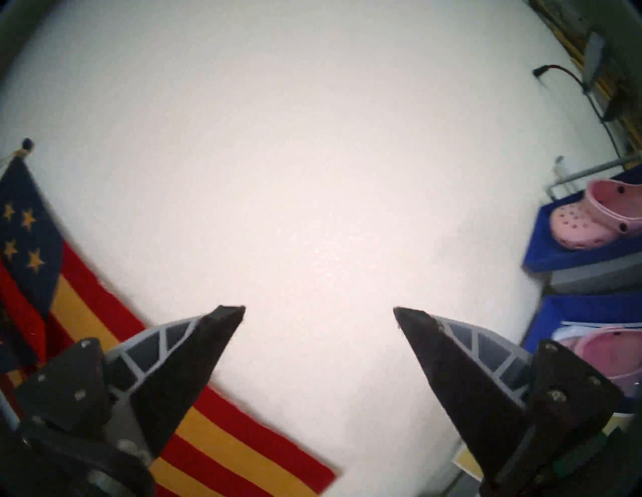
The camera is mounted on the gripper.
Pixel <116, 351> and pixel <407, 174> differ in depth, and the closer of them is pixel <116, 351>.
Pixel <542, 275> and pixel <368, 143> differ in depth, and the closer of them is pixel <368, 143>.
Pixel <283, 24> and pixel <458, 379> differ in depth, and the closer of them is pixel <458, 379>.
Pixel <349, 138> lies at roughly 39 cm from the camera.
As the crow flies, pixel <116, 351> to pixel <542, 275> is 69 cm.
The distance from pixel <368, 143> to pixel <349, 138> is 3 cm.
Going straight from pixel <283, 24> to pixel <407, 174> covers 36 cm.
